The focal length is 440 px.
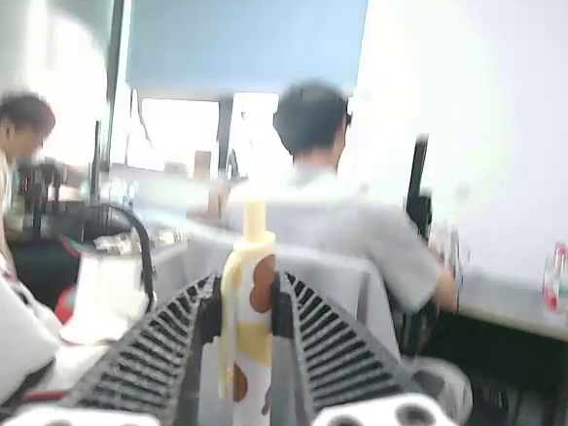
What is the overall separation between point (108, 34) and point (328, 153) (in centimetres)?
256.6

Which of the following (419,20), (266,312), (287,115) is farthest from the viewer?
(419,20)

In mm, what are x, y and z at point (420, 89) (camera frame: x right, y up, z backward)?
(568, 512, -1820)

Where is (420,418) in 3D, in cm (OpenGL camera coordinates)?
(2.4, -3.6, -7.7)

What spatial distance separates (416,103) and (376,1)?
1.630ft

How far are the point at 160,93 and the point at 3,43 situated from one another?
0.883 metres

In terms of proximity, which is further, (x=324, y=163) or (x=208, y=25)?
(x=208, y=25)

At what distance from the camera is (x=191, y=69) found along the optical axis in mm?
2550

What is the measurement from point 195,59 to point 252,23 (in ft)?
1.377

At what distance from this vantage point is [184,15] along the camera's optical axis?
8.408 feet

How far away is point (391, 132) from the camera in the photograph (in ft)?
6.243

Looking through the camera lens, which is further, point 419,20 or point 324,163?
point 419,20

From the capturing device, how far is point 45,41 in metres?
2.631

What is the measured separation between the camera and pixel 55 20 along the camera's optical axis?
265.6 centimetres

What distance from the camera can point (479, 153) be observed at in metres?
1.702

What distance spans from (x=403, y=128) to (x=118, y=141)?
189.8 cm

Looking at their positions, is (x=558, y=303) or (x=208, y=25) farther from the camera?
(x=208, y=25)

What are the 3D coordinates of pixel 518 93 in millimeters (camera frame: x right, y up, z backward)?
(872, 442, -1625)

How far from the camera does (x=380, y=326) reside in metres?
0.591

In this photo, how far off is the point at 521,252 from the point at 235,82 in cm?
162.2

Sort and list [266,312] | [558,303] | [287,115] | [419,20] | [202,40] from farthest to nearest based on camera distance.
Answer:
[202,40] → [419,20] → [558,303] → [287,115] → [266,312]

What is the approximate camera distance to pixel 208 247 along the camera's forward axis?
0.680 meters

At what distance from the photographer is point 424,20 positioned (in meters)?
1.804
